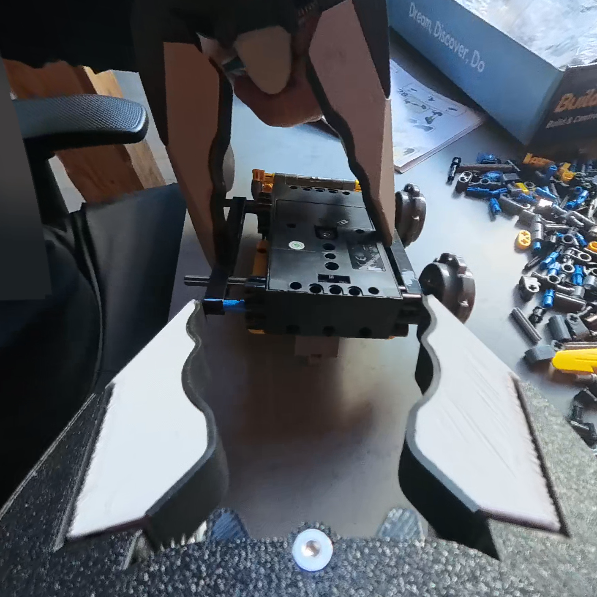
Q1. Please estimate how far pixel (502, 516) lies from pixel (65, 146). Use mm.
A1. Around 515 millimeters.

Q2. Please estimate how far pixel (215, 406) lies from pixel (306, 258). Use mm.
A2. Around 95 millimeters.

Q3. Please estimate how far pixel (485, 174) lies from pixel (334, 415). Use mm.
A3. Around 235 millimeters.

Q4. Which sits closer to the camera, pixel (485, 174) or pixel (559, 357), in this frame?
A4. Pixel (559, 357).

